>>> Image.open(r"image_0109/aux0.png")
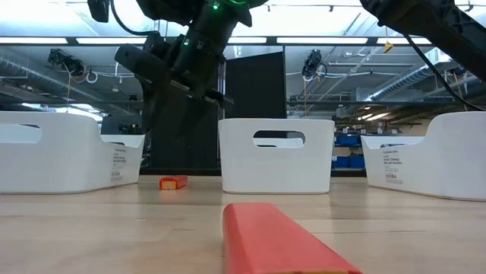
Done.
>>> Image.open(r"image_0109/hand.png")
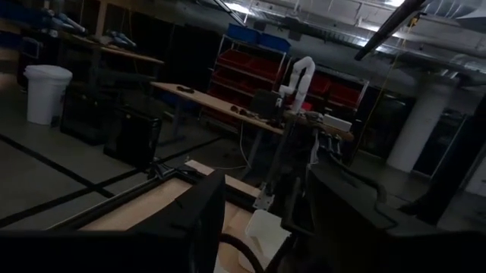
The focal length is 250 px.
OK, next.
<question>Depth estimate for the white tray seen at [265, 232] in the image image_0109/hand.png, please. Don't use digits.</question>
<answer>two feet</answer>
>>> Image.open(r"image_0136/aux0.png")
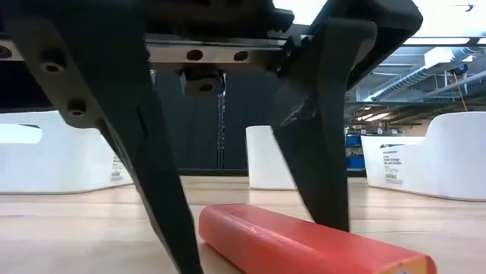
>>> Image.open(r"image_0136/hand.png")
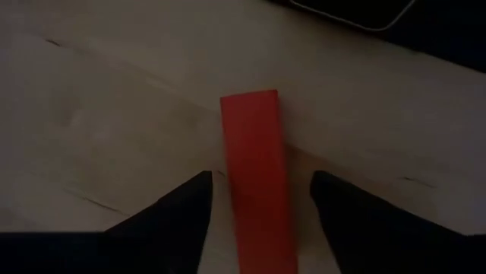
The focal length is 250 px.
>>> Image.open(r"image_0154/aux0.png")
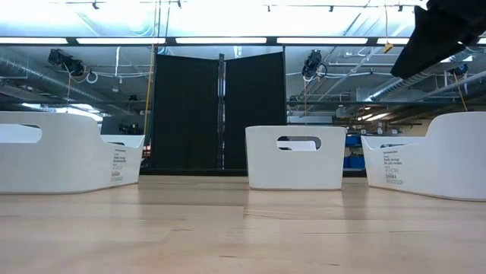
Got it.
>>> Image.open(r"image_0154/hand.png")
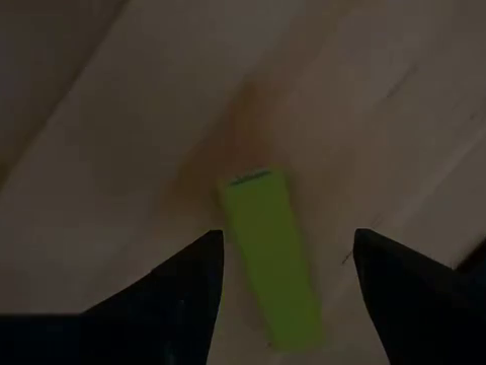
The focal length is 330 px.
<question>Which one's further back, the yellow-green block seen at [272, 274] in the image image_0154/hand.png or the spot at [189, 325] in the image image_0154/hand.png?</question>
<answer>the yellow-green block seen at [272, 274] in the image image_0154/hand.png</answer>
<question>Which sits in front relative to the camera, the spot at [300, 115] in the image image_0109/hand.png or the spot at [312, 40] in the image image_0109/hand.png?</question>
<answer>the spot at [300, 115] in the image image_0109/hand.png</answer>
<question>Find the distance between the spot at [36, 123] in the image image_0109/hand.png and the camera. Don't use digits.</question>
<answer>nine feet</answer>
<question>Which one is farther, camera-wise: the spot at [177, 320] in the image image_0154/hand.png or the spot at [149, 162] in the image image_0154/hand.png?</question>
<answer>the spot at [149, 162] in the image image_0154/hand.png</answer>
